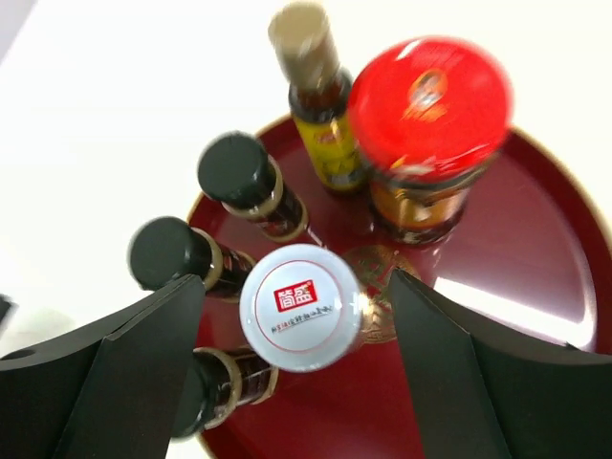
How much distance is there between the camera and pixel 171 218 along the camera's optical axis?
7.94 inches

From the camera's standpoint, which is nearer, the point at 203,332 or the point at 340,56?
the point at 203,332

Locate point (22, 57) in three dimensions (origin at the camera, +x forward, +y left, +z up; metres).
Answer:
(0.429, 0.329, 0.202)

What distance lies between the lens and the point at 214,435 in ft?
0.844

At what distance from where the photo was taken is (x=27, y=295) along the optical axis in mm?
343

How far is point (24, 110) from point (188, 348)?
16.56 inches

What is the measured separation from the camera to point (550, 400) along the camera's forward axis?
0.051 m

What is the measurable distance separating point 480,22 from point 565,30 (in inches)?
2.48

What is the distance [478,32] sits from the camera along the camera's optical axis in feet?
1.007

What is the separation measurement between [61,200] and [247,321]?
28.3 centimetres

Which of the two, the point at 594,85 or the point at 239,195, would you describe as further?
the point at 594,85

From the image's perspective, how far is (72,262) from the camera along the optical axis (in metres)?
0.341

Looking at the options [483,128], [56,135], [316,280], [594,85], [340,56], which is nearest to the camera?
[483,128]

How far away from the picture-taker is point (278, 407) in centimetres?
26.6

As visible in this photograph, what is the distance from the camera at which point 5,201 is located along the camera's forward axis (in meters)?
0.378

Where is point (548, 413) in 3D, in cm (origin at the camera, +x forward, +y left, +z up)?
(5.4, -3.5, -2.6)

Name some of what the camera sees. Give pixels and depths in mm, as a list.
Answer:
- tan-capped yellow bottle (311, 48): 154 mm
- tray (535, 239): 256 mm
- white-lidded jar (301, 308): 183 mm
- red-lidded jar (430, 105): 151 mm

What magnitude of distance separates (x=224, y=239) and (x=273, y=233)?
5.5cm
